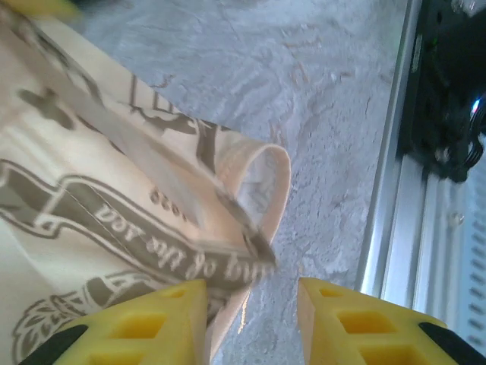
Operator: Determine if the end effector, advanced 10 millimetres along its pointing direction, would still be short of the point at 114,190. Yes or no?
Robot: Yes
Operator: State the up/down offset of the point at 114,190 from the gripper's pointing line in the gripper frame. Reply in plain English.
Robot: According to the wrist camera, the point at 114,190 sits relative to the claw's center line at 26 millimetres up.
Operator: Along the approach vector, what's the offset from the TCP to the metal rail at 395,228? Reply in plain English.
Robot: Measured along the approach axis, the fingertips are short of the metal rail at 395,228 by 102 millimetres.
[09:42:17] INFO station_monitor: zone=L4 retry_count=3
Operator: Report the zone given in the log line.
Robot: Zone L4
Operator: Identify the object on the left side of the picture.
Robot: It is a piece of cream fabric with a dark printed pattern.
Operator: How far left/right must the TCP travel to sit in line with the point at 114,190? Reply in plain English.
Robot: The left/right gap between the gripper fingers and the point at 114,190 measures 47 millimetres left.
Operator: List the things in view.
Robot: In view are a printed cream cloth, a mottled grey surface, a metal rail, a black object at the upper right and two yellow gripper fingers.
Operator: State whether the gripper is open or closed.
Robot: The gripper is open, with a gap between its two fingers.
